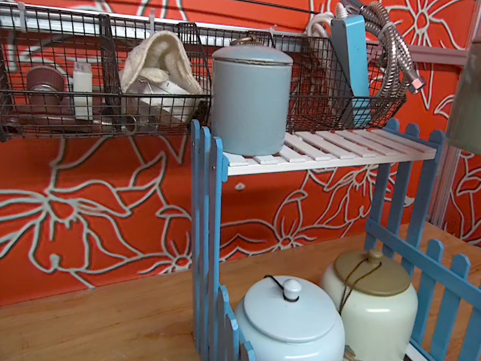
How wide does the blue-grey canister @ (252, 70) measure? 72mm.
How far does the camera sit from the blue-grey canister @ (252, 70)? 312mm.
